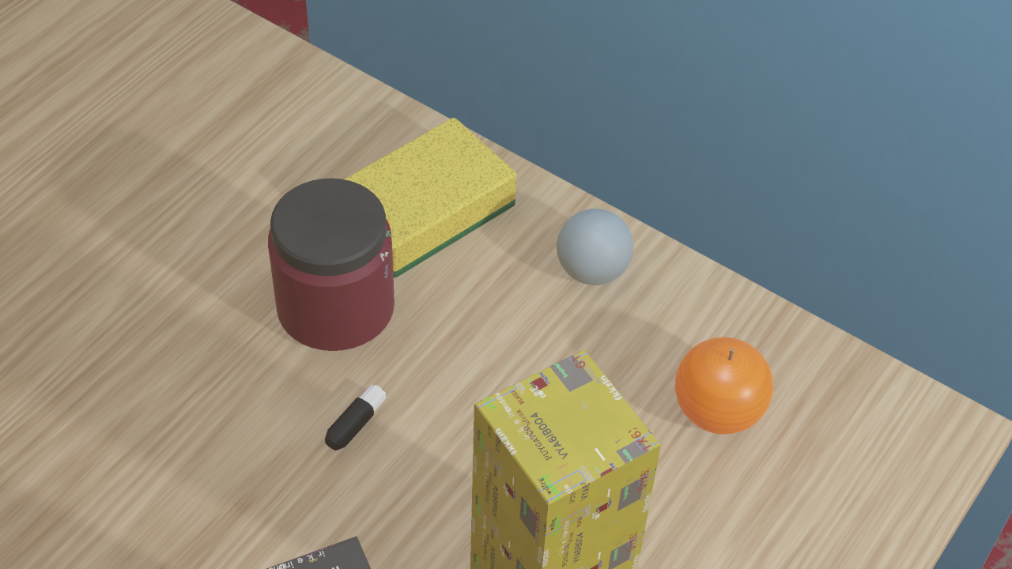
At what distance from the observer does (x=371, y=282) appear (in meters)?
1.048

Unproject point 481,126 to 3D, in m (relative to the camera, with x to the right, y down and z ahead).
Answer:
(-0.028, -0.179, 1.817)

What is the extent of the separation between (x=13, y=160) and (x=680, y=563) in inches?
22.84

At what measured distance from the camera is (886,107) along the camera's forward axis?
1.433 metres

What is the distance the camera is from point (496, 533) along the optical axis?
89.7 cm

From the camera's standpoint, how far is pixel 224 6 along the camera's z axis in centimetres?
130.9

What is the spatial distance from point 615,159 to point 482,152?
561 millimetres

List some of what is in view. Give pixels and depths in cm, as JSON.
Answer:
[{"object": "plug", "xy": [354, 418], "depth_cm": 104.4}, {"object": "ball", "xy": [594, 246], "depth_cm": 109.8}]

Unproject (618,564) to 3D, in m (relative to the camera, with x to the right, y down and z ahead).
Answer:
(0.064, 0.158, 0.906)

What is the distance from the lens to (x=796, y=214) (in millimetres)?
1595

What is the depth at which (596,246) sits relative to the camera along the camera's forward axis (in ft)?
3.602

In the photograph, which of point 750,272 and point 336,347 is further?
point 750,272

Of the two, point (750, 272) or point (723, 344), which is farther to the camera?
point (750, 272)

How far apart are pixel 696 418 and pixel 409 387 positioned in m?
0.193

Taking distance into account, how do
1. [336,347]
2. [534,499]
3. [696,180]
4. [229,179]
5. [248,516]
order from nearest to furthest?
[534,499]
[248,516]
[336,347]
[229,179]
[696,180]

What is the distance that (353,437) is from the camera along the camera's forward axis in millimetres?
1045

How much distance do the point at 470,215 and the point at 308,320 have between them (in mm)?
153

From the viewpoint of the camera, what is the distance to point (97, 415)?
105.7 centimetres
